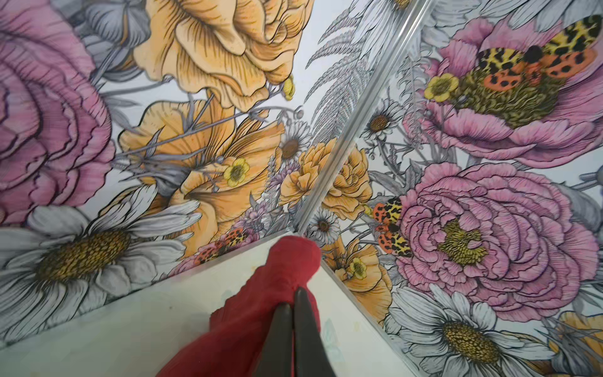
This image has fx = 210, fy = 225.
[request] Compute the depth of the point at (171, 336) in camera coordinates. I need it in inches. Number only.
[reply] 15.3
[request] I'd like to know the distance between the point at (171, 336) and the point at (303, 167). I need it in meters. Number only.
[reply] 0.447
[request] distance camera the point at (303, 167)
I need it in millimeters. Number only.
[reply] 600
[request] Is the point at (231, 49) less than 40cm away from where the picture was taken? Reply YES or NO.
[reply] YES
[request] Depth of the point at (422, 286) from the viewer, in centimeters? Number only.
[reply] 56.4
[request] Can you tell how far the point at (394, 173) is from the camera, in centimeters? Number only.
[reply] 57.7
